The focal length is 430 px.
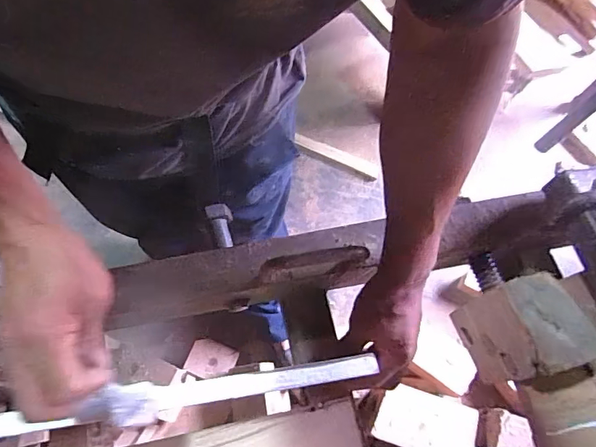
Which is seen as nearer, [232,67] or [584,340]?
[232,67]

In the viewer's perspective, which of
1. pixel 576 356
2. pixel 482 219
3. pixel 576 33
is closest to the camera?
pixel 576 356

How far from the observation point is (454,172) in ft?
1.302

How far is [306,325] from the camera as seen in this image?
0.562 m

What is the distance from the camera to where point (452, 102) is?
0.369m

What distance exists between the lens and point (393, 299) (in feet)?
1.509

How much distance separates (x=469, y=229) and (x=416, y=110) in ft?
0.687

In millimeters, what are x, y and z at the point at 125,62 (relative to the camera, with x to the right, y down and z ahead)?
(-115, -107, 278)

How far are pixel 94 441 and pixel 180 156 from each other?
1.165 ft

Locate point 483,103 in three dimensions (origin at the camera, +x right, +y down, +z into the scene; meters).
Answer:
(0.141, -0.094, 0.364)

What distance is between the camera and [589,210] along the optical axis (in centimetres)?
50.5

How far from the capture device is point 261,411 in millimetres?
998

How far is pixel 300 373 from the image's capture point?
422 mm

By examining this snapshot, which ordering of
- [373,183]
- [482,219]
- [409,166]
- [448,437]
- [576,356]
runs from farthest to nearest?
[373,183], [448,437], [482,219], [576,356], [409,166]

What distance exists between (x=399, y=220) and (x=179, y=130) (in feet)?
0.769

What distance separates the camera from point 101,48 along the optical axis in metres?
0.263

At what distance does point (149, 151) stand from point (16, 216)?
0.171 meters

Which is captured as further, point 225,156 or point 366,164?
point 366,164

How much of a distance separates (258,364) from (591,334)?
0.721 m

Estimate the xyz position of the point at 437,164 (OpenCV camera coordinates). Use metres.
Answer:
(0.119, -0.052, 0.401)

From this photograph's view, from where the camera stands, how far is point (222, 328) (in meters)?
1.192

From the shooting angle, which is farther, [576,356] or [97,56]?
[576,356]

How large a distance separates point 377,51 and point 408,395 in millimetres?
1128
